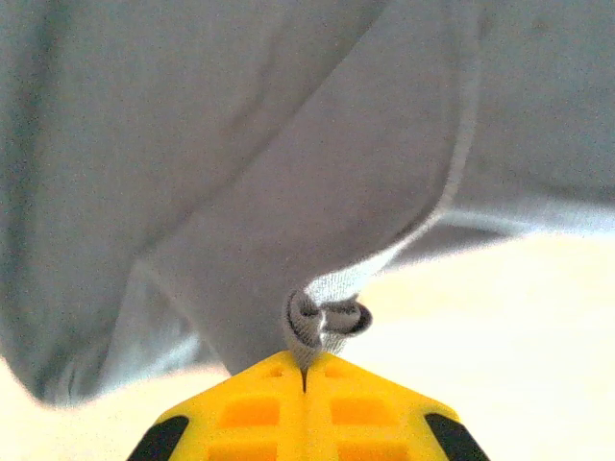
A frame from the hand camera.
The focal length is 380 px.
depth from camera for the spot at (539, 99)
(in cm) The camera is 18.0 cm from the spot at (539, 99).
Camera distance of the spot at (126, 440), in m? Maybe 0.199 m.
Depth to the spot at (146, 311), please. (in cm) Estimated at 18.1 cm.
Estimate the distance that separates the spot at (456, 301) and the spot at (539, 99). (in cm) Just about 10.7 cm.
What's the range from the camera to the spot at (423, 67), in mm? Looks like 172 mm.
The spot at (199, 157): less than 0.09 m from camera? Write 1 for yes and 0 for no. 0
